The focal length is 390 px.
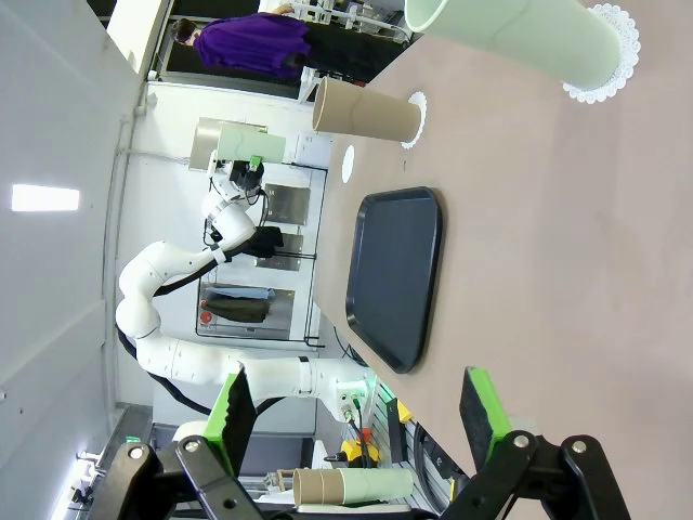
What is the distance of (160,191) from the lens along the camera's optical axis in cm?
385.5

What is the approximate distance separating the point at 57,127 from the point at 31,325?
140.6cm

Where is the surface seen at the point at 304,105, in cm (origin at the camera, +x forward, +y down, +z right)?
(418.6, -187.8, -53.5)

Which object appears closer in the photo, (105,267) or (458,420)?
(458,420)

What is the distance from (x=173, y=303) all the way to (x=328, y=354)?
70.77 inches

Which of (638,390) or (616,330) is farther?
(616,330)

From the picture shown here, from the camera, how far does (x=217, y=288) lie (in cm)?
410.6

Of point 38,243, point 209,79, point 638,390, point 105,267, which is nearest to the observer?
point 638,390

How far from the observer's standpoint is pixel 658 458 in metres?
0.175

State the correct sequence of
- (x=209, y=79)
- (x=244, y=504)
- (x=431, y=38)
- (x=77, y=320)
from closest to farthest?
(x=244, y=504) → (x=431, y=38) → (x=77, y=320) → (x=209, y=79)

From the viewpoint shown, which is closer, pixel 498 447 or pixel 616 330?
pixel 498 447

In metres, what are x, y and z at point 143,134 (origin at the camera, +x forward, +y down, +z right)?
(3.719, -1.490, -2.283)

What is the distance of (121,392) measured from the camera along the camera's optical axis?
12.693 ft

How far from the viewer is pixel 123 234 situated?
3780 millimetres

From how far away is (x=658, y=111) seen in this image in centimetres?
19.7

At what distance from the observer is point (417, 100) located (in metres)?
0.591

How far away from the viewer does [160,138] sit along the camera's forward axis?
12.412ft

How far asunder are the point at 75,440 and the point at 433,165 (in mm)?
3867

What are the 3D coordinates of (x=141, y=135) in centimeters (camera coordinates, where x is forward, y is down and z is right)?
(371.2, -147.8, -230.7)

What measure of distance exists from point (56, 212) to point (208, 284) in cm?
194.9

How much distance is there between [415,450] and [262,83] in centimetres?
428.9

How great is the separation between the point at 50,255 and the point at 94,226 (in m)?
0.911

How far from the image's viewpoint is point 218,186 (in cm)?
101.7
